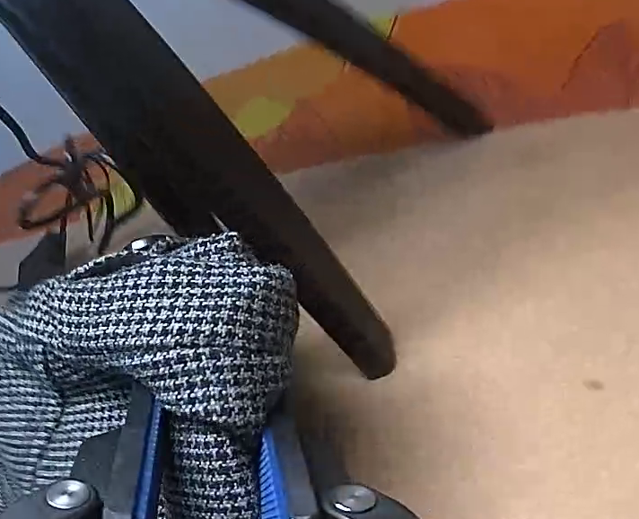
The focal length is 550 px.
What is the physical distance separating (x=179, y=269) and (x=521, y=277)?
0.101 metres

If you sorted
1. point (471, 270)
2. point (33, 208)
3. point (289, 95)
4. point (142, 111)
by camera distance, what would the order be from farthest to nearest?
point (33, 208) > point (289, 95) > point (471, 270) > point (142, 111)

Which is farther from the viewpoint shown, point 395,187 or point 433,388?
point 395,187

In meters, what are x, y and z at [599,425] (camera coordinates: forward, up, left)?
(0.128, -0.042, -0.075)

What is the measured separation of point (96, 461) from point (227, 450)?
0.99 inches

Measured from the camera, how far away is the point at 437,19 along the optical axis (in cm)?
20.6

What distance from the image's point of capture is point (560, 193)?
0.161 meters

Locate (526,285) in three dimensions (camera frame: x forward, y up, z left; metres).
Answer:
(0.156, -0.008, -0.062)

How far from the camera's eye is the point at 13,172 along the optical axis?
0.414 metres

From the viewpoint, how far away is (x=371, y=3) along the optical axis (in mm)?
216

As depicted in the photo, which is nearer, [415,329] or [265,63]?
[415,329]

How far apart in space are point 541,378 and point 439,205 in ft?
0.223

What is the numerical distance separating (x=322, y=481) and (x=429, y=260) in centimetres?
10.3

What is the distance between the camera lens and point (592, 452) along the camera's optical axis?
0.412 feet

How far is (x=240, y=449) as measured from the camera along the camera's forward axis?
0.101m

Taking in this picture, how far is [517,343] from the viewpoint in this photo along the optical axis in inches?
5.91

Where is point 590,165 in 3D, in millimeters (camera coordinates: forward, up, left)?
(158, 28, -86)

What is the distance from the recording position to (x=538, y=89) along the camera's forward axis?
6.73 inches

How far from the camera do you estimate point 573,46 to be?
0.168m

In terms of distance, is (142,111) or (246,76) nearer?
(142,111)

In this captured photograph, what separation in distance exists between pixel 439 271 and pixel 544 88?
0.071 meters

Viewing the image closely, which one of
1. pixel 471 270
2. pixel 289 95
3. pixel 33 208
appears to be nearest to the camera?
pixel 471 270

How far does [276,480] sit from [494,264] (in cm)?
10.5
